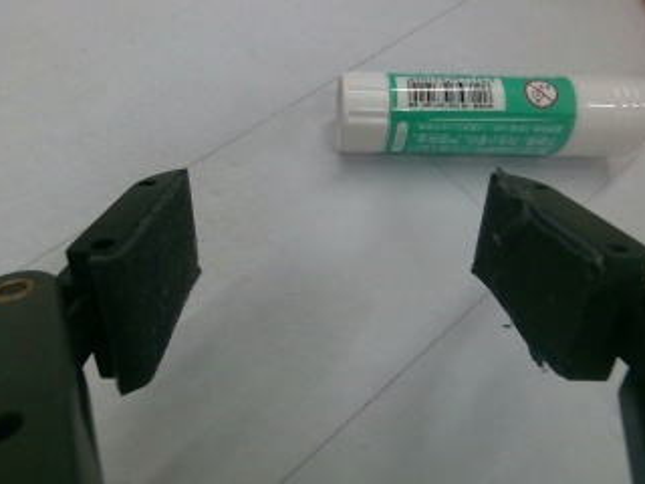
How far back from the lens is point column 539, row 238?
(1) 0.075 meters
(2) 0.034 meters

(1)

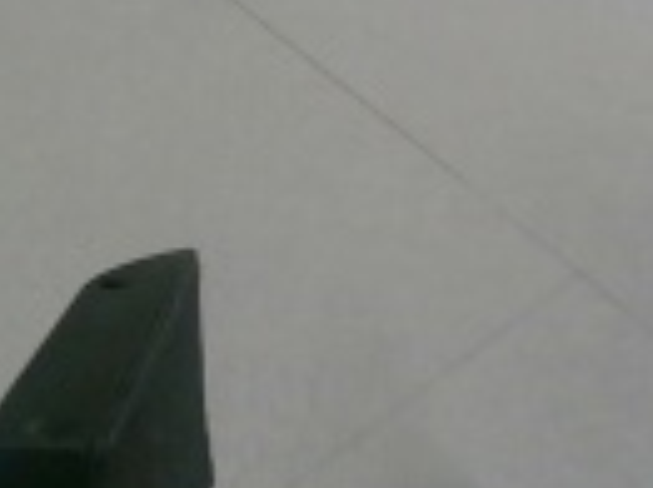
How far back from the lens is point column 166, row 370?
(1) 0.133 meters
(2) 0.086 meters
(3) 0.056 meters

(2)

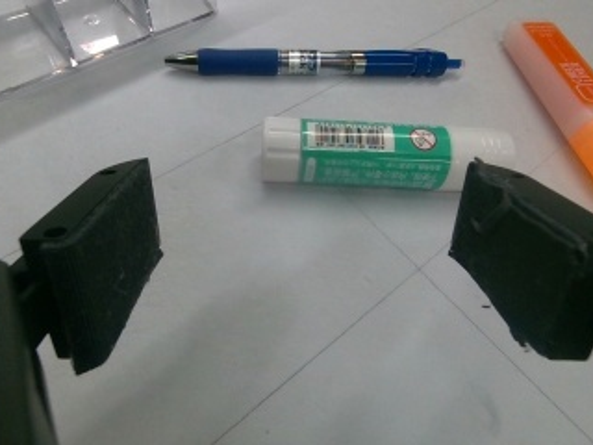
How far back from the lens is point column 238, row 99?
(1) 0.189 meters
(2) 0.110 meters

(1)

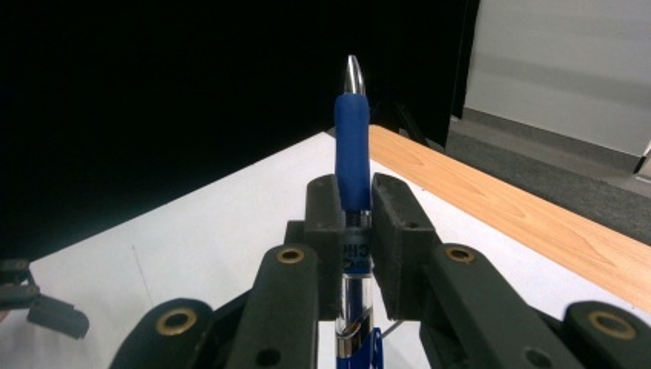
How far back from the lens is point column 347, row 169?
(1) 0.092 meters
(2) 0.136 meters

(1)

